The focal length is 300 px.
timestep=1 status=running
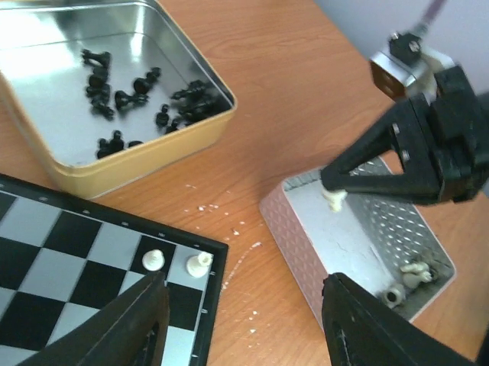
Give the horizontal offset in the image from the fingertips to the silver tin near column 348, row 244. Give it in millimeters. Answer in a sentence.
The lateral shift required before the jaws line up with the silver tin near column 348, row 244 is 121 mm to the right.
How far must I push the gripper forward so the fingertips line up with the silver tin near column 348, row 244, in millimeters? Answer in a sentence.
Measured along the approach axis, the fingertips are short of the silver tin near column 348, row 244 by 220 mm.
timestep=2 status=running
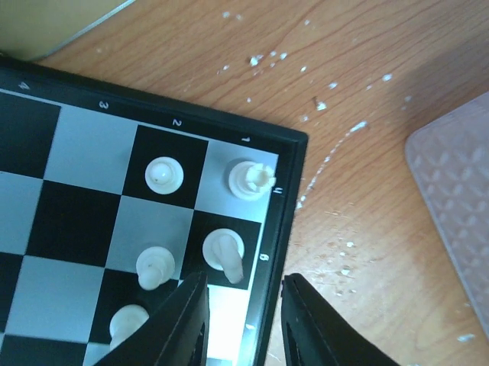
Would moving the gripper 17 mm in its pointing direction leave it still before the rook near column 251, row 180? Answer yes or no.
yes
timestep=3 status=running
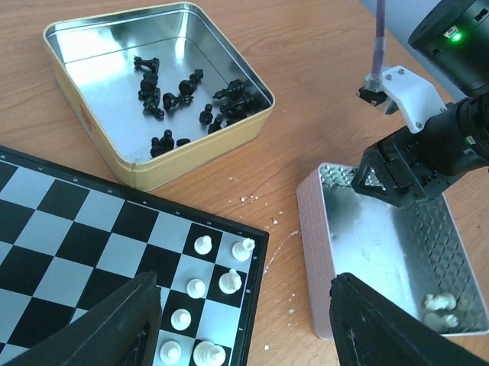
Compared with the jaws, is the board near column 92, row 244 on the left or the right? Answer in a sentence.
Relative to the end effector, the board near column 92, row 244 falls on the left.
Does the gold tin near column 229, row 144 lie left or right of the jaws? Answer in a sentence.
To center on the gold tin near column 229, row 144, the arm must translate left.
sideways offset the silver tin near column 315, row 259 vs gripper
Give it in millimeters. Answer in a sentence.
The left-right offset of the silver tin near column 315, row 259 with respect to the end effector is 69 mm to the right.
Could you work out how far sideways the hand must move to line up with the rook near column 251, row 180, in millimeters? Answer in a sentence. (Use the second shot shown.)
With respect to the gripper tips, the lateral displacement of the rook near column 251, row 180 is 2 mm to the right.
